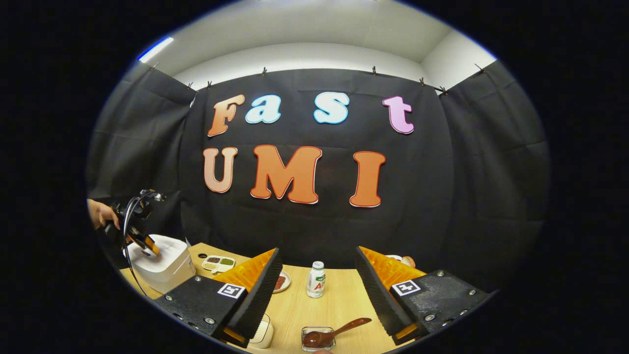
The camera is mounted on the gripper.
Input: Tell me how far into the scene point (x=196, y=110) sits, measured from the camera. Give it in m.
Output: about 0.851 meters
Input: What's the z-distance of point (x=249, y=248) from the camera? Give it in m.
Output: about 0.808 meters
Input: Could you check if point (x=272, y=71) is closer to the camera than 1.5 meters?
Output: yes
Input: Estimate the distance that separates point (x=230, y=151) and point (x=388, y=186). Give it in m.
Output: about 0.899 meters
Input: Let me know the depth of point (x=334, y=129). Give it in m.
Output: about 0.770 meters
